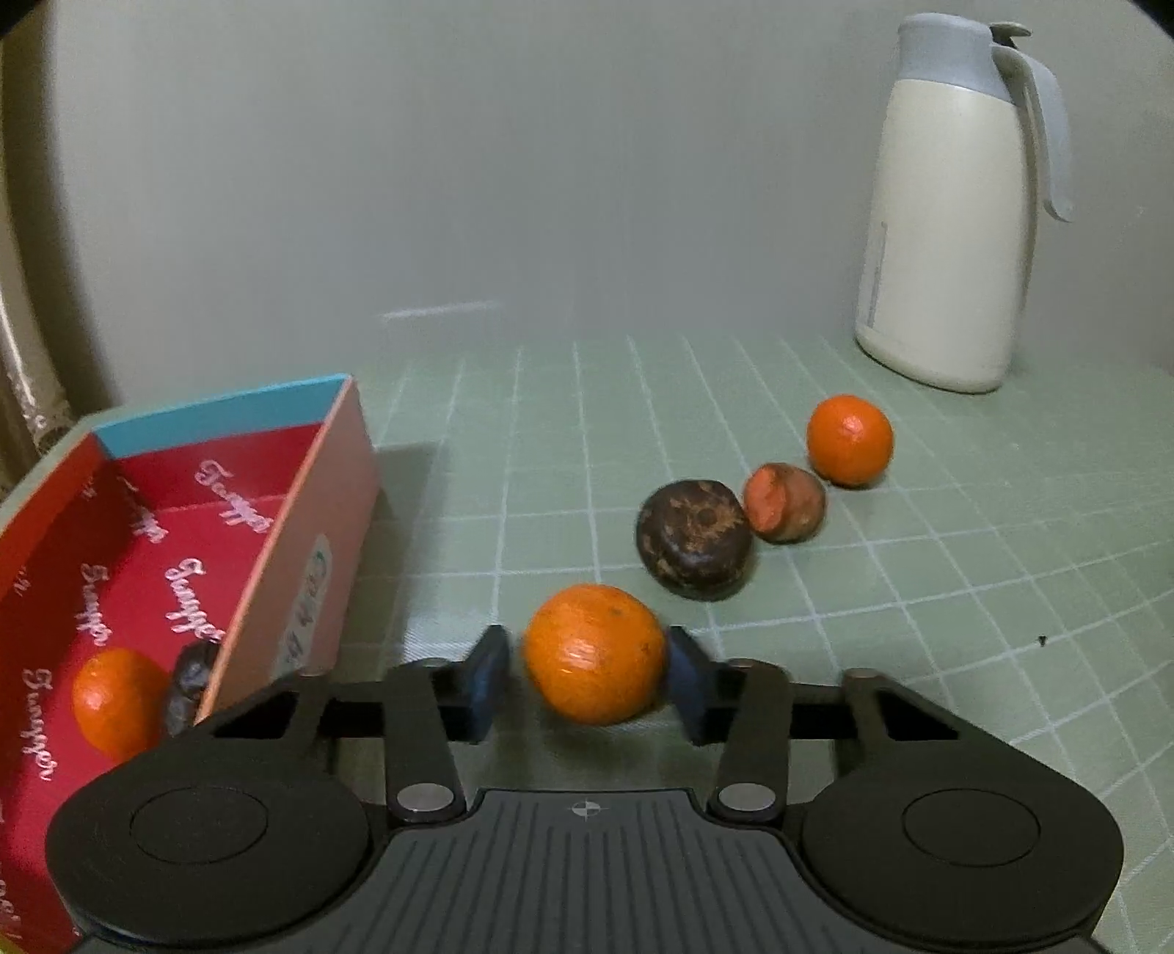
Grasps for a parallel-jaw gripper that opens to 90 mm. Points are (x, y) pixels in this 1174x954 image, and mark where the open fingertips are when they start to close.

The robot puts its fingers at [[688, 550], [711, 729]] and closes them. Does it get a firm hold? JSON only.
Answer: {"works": false, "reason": "finger_hits_object"}

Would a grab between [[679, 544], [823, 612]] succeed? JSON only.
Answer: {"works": false, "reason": "finger_hits_object"}

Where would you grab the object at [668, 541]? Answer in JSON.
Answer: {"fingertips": [[606, 549], [776, 567]]}

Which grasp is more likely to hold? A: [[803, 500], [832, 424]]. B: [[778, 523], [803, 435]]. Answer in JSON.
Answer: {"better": "A", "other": "slips"}

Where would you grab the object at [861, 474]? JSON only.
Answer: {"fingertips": [[802, 438], [882, 492]]}

